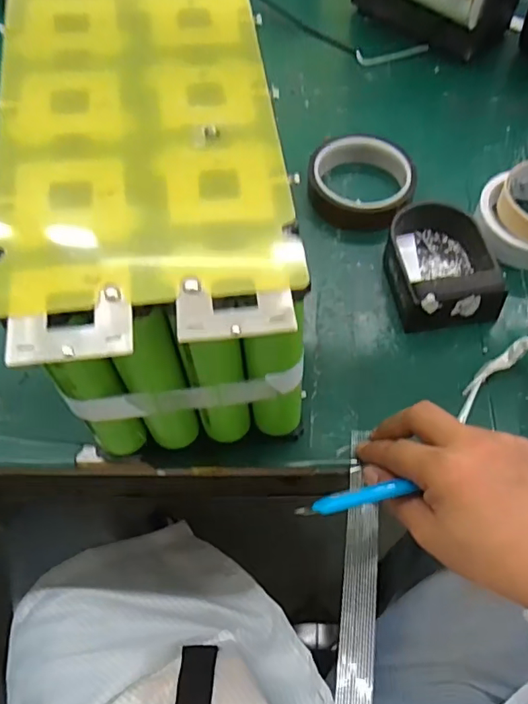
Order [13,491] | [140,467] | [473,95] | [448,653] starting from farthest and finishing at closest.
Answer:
[13,491]
[473,95]
[448,653]
[140,467]

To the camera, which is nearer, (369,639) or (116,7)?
(369,639)

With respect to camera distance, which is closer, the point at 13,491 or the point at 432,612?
the point at 432,612

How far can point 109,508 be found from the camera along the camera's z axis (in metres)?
1.004

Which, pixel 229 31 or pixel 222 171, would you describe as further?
pixel 229 31

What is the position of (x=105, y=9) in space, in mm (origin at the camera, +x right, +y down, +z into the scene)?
(-85, -183, 379)

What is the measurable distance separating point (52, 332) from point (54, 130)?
0.406 feet

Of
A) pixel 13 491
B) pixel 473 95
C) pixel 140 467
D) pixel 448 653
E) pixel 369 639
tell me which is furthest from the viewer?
pixel 13 491

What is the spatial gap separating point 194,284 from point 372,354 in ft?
0.616

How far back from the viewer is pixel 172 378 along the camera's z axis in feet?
1.004

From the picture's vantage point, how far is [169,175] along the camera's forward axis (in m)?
0.294

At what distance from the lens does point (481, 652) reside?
0.392m

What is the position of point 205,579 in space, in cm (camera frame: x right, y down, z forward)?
(-5.9, 23.6, 50.0)

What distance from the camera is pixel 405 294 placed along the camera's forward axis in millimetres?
404

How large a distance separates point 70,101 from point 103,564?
0.395 meters

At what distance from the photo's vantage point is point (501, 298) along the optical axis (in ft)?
1.305

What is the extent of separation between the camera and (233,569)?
500mm

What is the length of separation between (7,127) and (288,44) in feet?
1.299

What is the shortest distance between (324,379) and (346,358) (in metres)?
0.025

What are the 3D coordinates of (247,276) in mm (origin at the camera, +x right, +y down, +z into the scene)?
(-5, -28, 253)

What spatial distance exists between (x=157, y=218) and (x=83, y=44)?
141 millimetres

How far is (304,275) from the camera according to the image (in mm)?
251

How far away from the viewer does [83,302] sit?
249 millimetres
